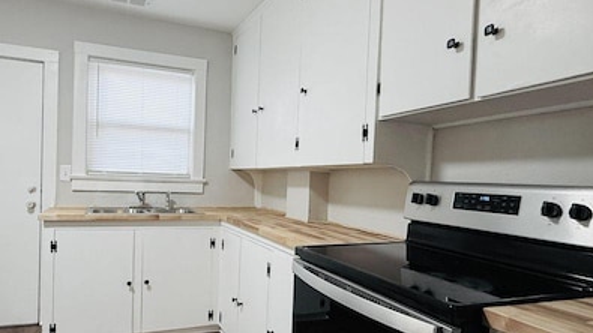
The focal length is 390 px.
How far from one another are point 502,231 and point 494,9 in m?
0.65

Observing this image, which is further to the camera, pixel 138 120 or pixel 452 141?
pixel 138 120

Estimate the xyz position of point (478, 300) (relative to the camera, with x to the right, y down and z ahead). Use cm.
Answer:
(40, 30, 90)

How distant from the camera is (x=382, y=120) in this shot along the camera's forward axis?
1.66 metres

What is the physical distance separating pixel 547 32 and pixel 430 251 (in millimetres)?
769

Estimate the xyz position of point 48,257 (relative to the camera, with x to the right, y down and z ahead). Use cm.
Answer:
(-155, 57, 225)

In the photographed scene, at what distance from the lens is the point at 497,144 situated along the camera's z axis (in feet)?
5.14

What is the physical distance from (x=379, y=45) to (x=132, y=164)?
2185 mm

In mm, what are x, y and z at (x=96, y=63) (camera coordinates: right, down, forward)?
(-1546, -785, 2917)

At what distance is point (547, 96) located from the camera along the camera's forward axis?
125 centimetres

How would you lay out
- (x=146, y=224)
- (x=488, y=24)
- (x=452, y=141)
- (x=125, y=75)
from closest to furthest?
(x=488, y=24), (x=452, y=141), (x=146, y=224), (x=125, y=75)

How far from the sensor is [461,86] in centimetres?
132

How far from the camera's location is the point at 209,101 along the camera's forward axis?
10.9 ft

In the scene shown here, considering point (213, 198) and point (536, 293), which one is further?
point (213, 198)

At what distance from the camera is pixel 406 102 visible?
5.00 ft

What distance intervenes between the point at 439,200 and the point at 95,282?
6.88 ft

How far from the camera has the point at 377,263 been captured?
1263mm

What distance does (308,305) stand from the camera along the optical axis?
140cm

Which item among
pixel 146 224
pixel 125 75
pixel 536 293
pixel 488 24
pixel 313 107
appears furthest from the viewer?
pixel 125 75

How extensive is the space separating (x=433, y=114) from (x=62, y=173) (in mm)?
2579

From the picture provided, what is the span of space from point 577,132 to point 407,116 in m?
0.52

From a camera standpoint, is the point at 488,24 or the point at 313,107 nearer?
the point at 488,24

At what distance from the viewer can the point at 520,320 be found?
79 cm
